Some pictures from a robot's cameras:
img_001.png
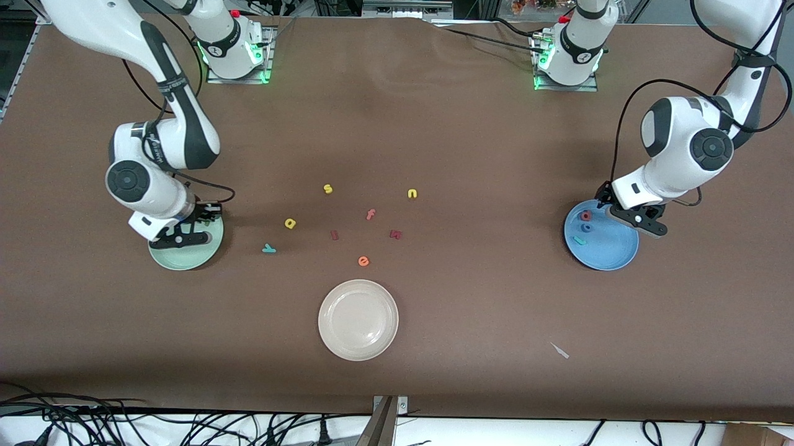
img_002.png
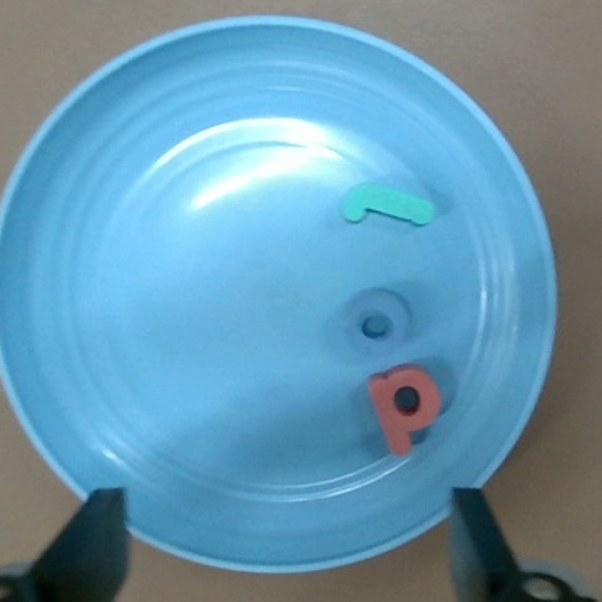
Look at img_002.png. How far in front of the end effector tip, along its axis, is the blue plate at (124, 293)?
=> 8.4 centimeters
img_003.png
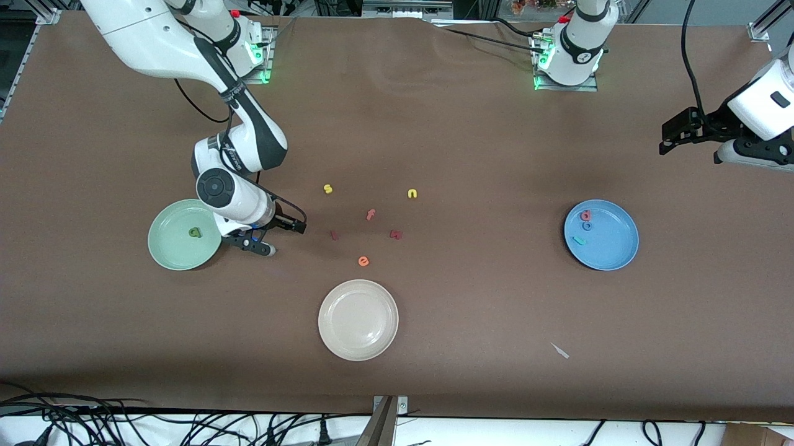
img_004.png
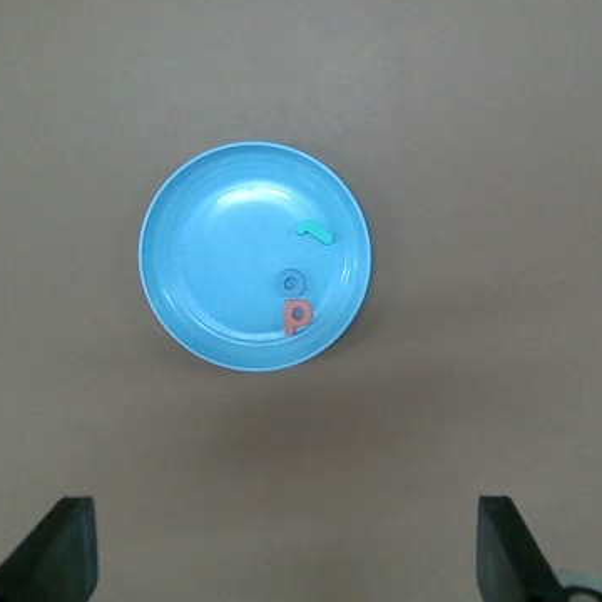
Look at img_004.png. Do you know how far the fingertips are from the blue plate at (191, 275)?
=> 42.5 centimeters
